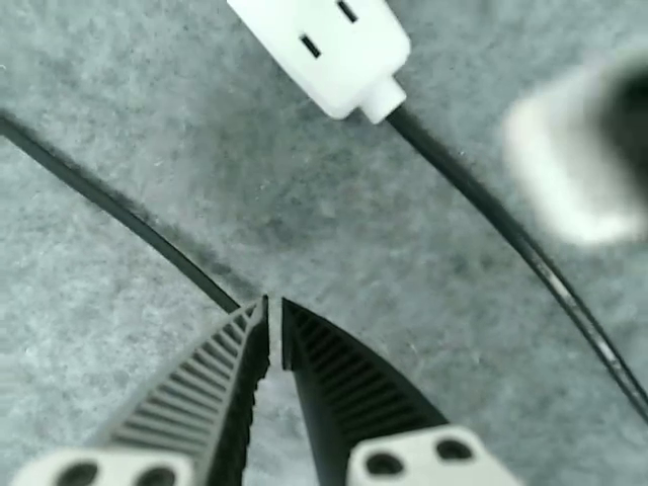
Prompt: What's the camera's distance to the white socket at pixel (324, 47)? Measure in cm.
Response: 10.4

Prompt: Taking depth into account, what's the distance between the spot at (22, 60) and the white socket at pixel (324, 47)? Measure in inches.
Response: 3.2

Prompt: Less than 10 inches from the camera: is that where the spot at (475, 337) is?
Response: yes

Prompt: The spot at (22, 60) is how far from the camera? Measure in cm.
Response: 12.2

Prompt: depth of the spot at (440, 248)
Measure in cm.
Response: 13.0

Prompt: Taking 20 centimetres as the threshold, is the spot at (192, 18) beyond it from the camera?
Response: no

